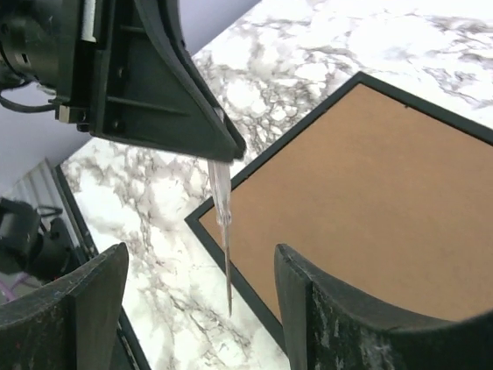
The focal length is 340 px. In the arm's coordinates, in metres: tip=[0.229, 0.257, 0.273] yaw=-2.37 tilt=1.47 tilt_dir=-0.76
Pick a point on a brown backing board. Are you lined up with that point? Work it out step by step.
Brown backing board: pixel (376, 190)
Going straight down, the gripper lands at: (308, 355)
Error right in the image ≈ 0.109 m
Error up in the image ≈ 0.173 m
Image right, in the arm's axes = (cos(yaw), sin(yaw)) = (cos(-2.37), sin(-2.37)) = (-0.717, -0.697)
Image up, in the arm's axes = (-sin(yaw), cos(yaw)) = (0.697, -0.717)
Move = error right × image right + error up × image up = 0.109 × (-0.717, -0.697) + 0.173 × (0.697, -0.717) = (0.042, -0.200) m
New position = tip + move = (0.229, 0.257) + (0.042, -0.200) = (0.271, 0.057) m
Length of the move = √(0.042² + (-0.200)²) = 0.204 m
Lined up (within 0.02 m)? 0.204 ≥ 0.02, so no
